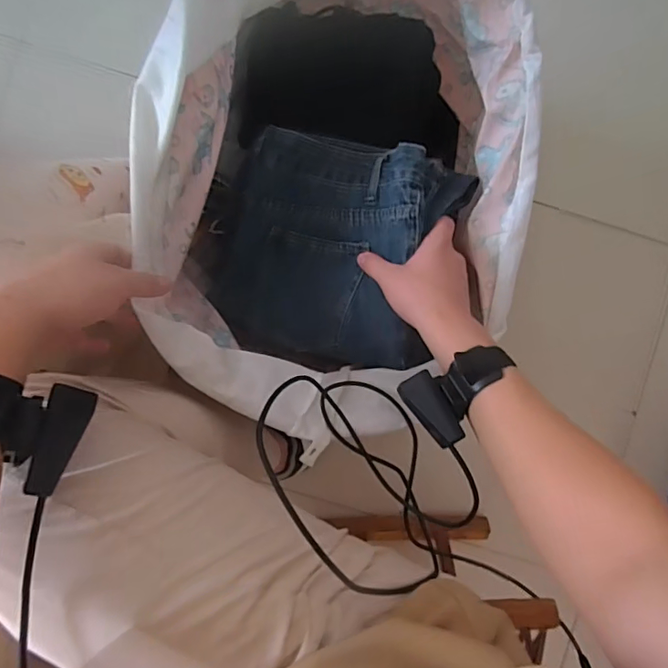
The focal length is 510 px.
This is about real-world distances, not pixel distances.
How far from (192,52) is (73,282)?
25.6 cm

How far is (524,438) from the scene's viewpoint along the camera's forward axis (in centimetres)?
41.2

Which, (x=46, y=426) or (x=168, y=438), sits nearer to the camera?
(x=46, y=426)

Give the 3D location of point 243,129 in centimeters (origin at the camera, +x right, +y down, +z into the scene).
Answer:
(-12.2, -27.4, 68.4)

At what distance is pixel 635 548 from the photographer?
335mm

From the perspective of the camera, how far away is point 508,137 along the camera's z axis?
0.558 metres

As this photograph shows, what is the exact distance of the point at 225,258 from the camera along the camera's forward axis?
2.117 feet

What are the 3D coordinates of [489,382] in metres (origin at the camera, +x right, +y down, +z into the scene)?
(0.132, 0.042, 0.434)

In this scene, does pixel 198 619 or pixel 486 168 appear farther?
pixel 486 168

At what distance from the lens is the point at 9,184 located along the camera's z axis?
45.5cm

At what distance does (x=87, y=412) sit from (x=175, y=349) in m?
0.162

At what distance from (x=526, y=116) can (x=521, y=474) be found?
0.368m

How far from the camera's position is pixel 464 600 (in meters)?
0.428

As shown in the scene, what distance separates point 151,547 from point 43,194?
33.0 cm

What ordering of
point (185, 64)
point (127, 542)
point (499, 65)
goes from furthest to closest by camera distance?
point (499, 65), point (185, 64), point (127, 542)

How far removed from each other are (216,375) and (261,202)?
22.9 cm

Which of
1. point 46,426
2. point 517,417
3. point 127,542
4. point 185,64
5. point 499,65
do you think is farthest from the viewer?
point 499,65

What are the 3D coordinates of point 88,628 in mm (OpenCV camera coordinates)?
(-164, 196, 340)

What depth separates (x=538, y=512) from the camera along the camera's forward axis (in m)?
0.394

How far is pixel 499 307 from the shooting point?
1.825 feet

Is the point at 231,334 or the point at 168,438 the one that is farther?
the point at 231,334

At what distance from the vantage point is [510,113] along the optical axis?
553mm

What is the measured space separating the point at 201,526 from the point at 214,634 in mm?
74
